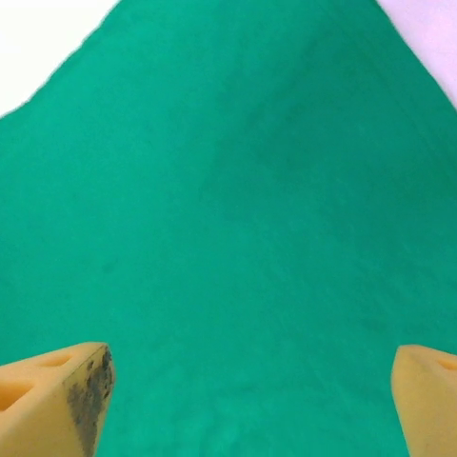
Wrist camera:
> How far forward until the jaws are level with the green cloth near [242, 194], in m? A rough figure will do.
The gripper's remaining advance to be level with the green cloth near [242, 194] is 0.15 m.
